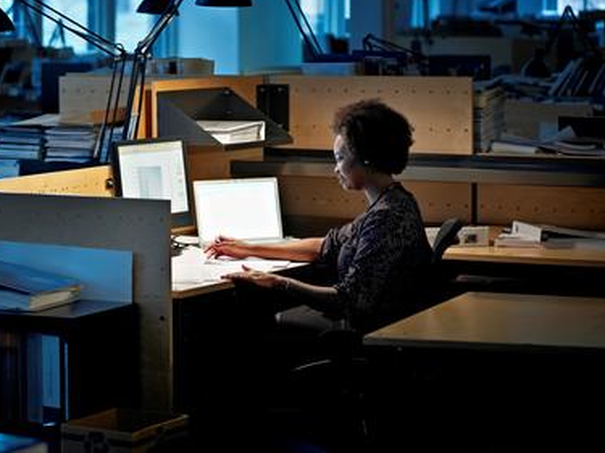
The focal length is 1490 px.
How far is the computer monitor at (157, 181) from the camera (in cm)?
497.3
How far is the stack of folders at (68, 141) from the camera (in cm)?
525.8
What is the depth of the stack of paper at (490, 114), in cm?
541.4
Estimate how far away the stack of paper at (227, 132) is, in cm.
528.5
